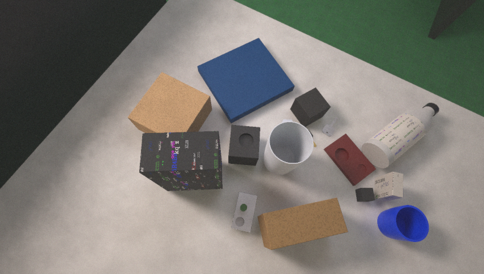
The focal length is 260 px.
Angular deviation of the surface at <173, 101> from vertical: 90 deg
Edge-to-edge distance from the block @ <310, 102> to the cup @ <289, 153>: 60 mm
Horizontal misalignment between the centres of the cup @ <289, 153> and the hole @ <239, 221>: 158 mm
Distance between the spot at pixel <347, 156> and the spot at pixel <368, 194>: 94 mm
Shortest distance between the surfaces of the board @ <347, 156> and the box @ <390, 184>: 14 mm
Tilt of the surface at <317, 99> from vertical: 90 deg
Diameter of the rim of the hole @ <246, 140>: 30 mm
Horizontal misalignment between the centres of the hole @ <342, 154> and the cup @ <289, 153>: 140 mm
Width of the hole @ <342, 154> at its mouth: 32 mm
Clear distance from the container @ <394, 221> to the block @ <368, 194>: 29 mm
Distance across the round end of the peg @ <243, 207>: 14 mm
